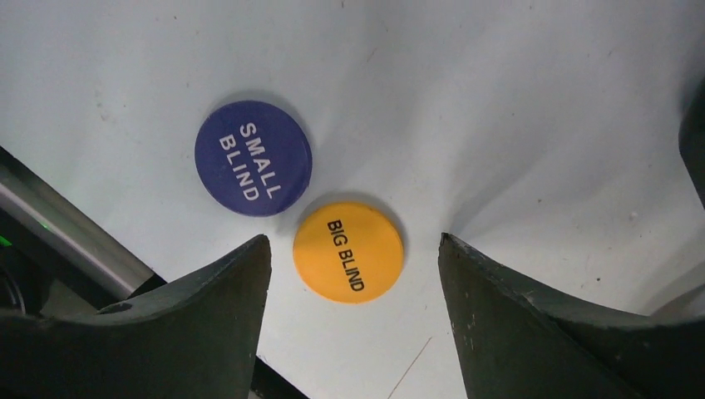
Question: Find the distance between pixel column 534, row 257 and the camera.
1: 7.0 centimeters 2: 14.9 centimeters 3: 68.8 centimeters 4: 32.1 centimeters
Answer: 2: 14.9 centimeters

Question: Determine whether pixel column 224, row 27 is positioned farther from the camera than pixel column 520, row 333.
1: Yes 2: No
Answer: 1: Yes

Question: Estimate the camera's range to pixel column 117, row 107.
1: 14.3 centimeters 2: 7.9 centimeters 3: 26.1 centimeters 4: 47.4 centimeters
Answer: 1: 14.3 centimeters

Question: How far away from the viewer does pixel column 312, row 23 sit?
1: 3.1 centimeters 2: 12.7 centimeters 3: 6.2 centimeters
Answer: 2: 12.7 centimeters

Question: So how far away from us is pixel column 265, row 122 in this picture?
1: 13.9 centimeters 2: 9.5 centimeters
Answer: 1: 13.9 centimeters

